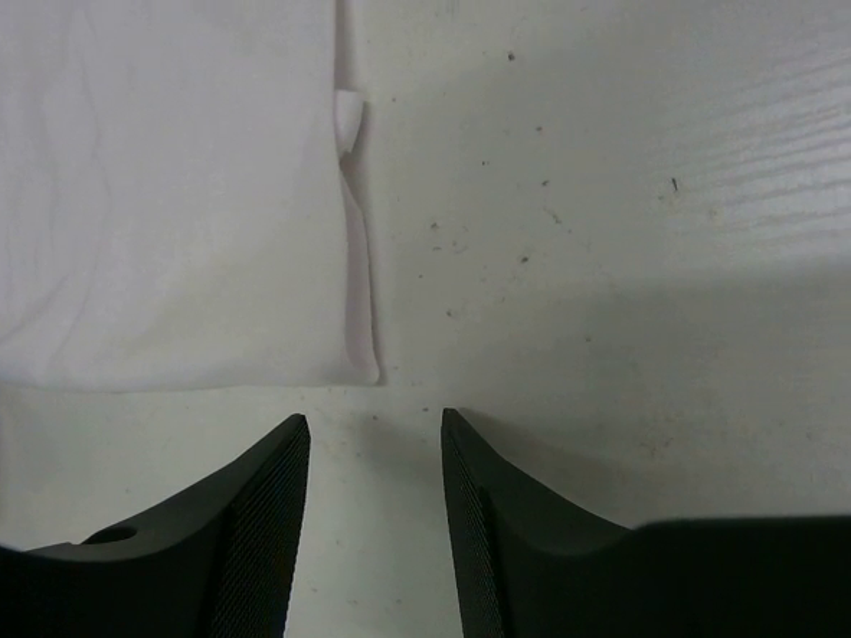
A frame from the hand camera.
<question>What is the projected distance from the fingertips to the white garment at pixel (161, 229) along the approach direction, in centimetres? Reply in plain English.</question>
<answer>Ignoring sideways offset, the white garment at pixel (161, 229) is ahead of the fingertips along the gripper's axis by 10.2 cm.</answer>
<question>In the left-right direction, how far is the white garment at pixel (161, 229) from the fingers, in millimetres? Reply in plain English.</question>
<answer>Measured left/right from the fingertips, the white garment at pixel (161, 229) sits 87 mm left.</answer>
